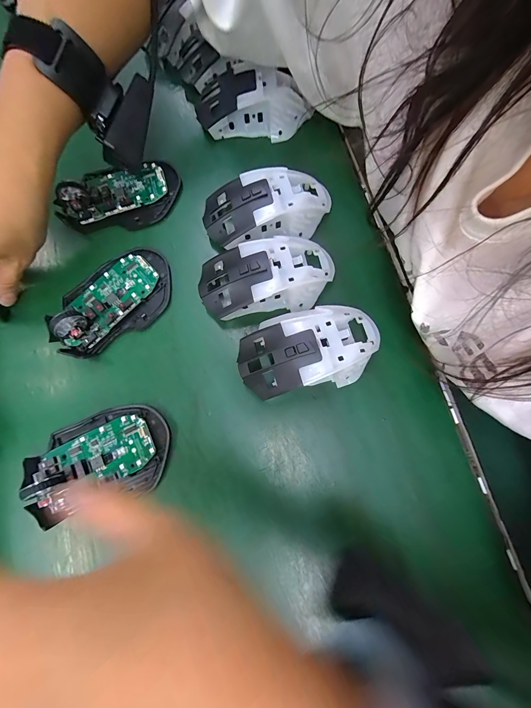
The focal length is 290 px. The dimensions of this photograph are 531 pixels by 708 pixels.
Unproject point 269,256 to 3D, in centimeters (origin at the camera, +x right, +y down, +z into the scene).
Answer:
(0.3, -7.7, 22.9)

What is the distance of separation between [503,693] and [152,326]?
0.30 m

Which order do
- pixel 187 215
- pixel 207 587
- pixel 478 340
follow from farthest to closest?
pixel 187 215 → pixel 478 340 → pixel 207 587

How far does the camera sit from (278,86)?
27.5cm

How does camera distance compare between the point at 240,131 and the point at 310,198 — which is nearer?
the point at 310,198

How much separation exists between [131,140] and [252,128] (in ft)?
0.38

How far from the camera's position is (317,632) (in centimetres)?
20.3

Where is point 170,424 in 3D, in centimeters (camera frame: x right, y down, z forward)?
(-7.7, 5.8, 23.7)

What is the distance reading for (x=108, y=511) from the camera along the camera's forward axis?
118 mm

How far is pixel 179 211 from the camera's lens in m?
0.28

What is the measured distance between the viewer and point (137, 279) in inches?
10.20

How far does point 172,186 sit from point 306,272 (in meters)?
0.17

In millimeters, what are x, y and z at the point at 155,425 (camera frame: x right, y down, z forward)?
(-90, 58, 236)

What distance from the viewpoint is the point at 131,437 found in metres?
0.23

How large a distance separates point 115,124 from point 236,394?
24.8cm

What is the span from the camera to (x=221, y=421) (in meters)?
0.24

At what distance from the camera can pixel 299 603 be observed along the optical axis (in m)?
0.21

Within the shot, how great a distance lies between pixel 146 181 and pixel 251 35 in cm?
14.3

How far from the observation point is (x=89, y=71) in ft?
0.70

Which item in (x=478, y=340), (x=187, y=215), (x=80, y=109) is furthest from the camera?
(x=187, y=215)

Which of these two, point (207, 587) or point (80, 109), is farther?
point (80, 109)

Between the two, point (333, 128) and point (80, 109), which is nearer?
point (80, 109)

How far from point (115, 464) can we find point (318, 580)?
174mm
